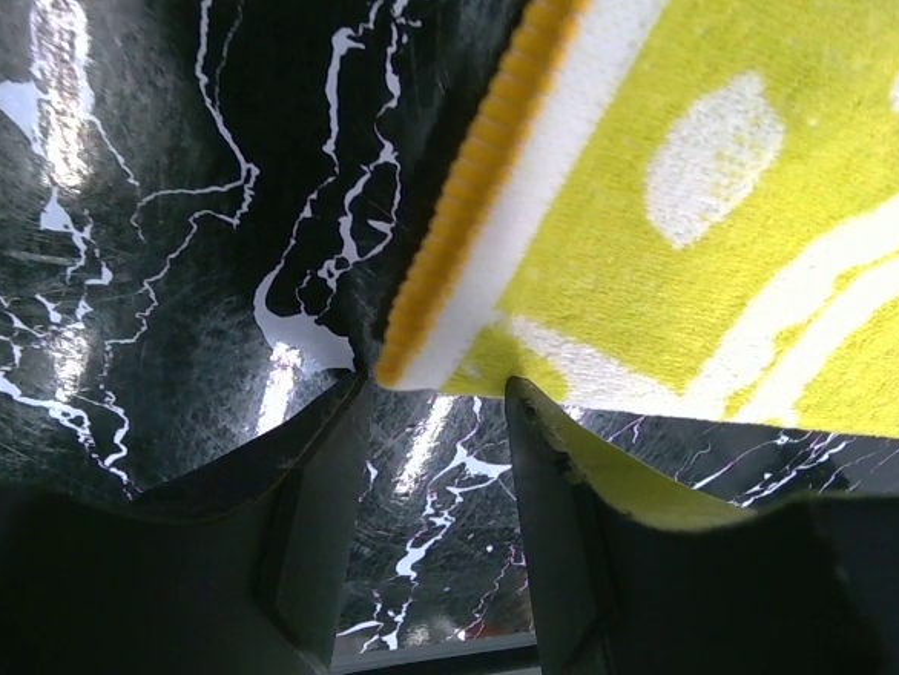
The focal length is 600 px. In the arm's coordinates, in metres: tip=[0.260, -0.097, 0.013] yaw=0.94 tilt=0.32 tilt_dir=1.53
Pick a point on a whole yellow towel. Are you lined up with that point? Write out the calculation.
Whole yellow towel: pixel (681, 221)
Where the gripper would land: (430, 382)
Gap right in the image ≈ 0.060 m
Gap up in the image ≈ 0.039 m
Image right, in the arm's axes = (cos(yaw), sin(yaw)) = (cos(0.94), sin(0.94)) = (0.590, 0.808)
Image up, in the arm's axes = (-sin(yaw), cos(yaw)) = (-0.808, 0.590)
Move = gap right × image right + gap up × image up = 0.060 × (0.590, 0.808) + 0.039 × (-0.808, 0.590) = (0.004, 0.071) m
Target = tip + move = (0.260, -0.097) + (0.004, 0.071) = (0.264, -0.026) m
Distance to move = √(0.004² + 0.071²) = 0.071 m
Lined up (within 0.02 m)? 0.071 ≥ 0.02, so no
